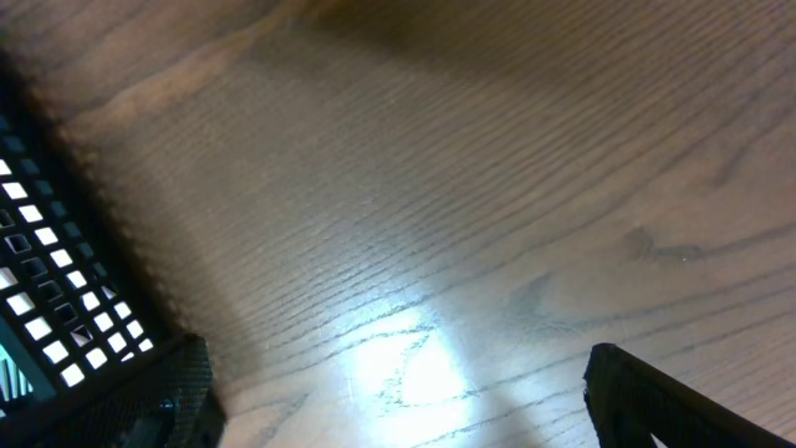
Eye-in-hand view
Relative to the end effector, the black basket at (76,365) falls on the left.
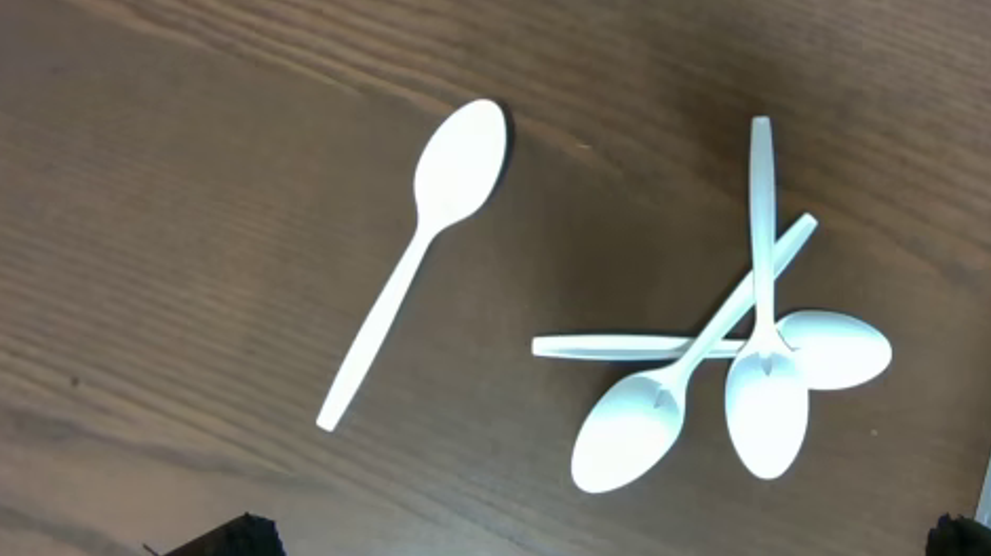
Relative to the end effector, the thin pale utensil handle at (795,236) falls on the right.
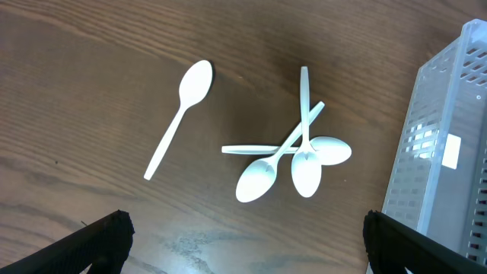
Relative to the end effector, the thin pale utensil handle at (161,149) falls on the left.
